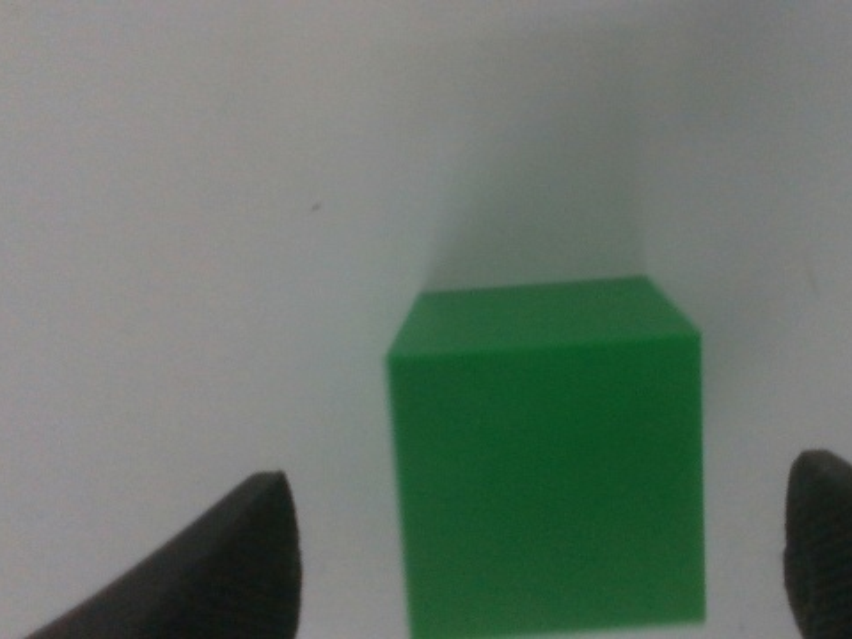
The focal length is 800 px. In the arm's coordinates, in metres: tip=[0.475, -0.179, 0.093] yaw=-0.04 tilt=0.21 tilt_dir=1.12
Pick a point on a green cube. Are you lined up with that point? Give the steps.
Green cube: at (549, 457)
Where the gripper would land: (540, 503)
Offset right in the image ≈ 0.002 m
Offset up in the image ≈ 0.007 m
Image right, in the arm's axes = (cos(yaw), sin(yaw)) = (cos(-0.04), sin(-0.04)) = (0.999, -0.040)
Image up, in the arm's axes = (-sin(yaw), cos(yaw)) = (0.040, 0.999)
Move = offset right * image right + offset up * image up = 0.002 * (0.999, -0.040) + 0.007 * (0.040, 0.999) = (0.002, 0.007) m
New position = tip + move = (0.475, -0.179) + (0.002, 0.007) = (0.477, -0.172) m
Length of the move = sqrt(0.002^2 + 0.007^2) = 0.007 m
Lined up (within 0.02 m)? 0.007 < 0.02, so yes
